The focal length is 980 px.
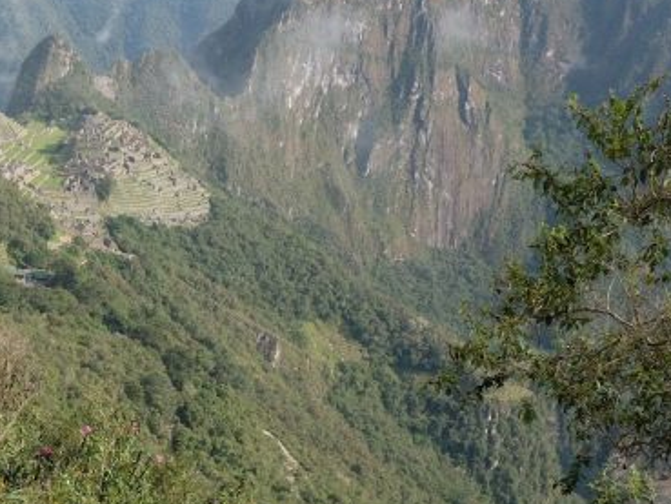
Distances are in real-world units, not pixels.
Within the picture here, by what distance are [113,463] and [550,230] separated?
2894 mm

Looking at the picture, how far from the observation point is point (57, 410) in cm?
669

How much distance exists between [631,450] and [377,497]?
63.3m

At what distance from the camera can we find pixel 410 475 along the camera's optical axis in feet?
258

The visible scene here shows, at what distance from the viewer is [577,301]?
6.08 m

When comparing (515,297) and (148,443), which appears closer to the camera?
(515,297)

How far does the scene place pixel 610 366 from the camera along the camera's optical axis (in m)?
5.61

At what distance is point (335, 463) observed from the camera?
7062cm

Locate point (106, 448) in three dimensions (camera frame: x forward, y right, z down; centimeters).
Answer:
(566, -136, 118)

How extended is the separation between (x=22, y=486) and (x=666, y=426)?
3123 mm

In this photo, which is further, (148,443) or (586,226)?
(148,443)

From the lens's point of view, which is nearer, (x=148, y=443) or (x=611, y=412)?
(x=611, y=412)

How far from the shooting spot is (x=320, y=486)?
58.1m

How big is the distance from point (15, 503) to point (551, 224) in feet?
12.8

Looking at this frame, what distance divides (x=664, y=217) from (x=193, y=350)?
217 feet

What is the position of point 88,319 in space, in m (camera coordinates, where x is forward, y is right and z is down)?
(63.79, -16.52, 4.48)

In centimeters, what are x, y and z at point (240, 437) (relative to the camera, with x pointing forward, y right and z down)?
(5831, -569, 1117)

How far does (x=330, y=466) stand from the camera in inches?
2683

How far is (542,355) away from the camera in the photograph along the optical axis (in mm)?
5909

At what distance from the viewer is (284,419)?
71.8m

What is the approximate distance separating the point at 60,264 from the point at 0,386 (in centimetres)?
7052
